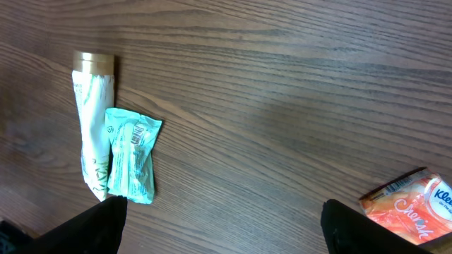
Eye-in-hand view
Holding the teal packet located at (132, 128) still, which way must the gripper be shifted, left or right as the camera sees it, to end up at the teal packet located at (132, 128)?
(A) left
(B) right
A
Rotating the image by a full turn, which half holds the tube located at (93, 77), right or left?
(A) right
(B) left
B
